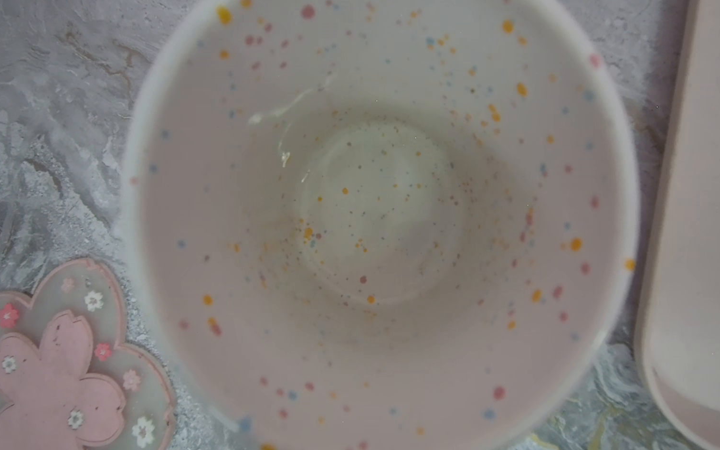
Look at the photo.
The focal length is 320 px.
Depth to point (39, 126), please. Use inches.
8.6
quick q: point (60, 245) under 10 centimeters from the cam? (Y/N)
N
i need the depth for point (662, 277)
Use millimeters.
130
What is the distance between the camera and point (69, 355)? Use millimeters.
205
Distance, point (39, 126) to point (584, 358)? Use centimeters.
30.5
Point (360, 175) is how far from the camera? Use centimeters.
13.6
